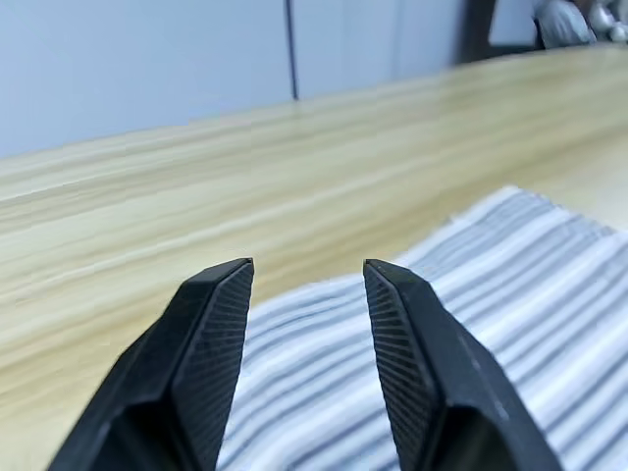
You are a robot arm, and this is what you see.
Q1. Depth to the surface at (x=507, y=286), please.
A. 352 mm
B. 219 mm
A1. B.

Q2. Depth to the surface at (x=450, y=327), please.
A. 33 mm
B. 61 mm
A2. B.

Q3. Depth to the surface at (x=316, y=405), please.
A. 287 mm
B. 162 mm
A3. B.

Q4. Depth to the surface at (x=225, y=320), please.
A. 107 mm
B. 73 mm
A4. B.

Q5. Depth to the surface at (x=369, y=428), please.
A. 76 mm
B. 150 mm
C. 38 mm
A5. B.

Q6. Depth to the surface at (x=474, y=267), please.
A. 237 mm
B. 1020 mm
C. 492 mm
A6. A.

